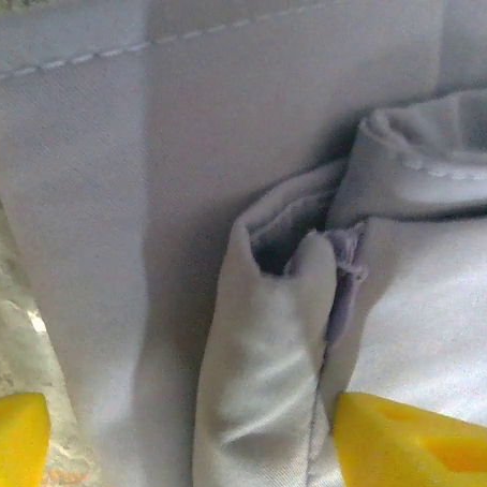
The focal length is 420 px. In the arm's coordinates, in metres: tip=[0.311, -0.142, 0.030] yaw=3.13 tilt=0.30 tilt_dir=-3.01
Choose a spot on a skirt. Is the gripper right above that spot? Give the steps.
Skirt: pixel (265, 354)
Going straight down, the gripper lands at: (189, 415)
Gap right in the image ≈ 0.013 m
Gap up in the image ≈ 0.018 m
Image right, in the arm's axes = (cos(yaw), sin(yaw)) = (cos(3.13), sin(3.13)) = (-1.000, 0.012)
Image up, in the arm's axes = (-sin(yaw), cos(yaw)) = (-0.012, -1.000)
Move = gap right * image right + gap up * image up = 0.013 * (-1.000, 0.012) + 0.018 * (-0.012, -1.000) = (-0.013, -0.018) m
Goal = tip + move = (0.311, -0.142) + (-0.013, -0.018) = (0.298, -0.160) m
Distance to move = sqrt((-0.013)^2 + (-0.018)^2) = 0.022 m
Lined up (within 0.02 m)? 0.022 >= 0.02, so no
